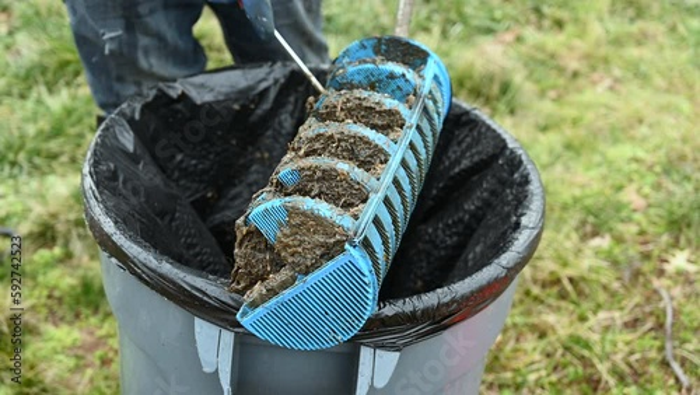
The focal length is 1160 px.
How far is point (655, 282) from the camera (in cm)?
197.2
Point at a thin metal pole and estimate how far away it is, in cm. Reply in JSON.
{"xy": [300, 63], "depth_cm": 140.9}
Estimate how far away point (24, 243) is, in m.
1.922
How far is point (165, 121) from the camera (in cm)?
157.0
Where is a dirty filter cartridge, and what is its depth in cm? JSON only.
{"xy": [340, 196], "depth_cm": 118.3}
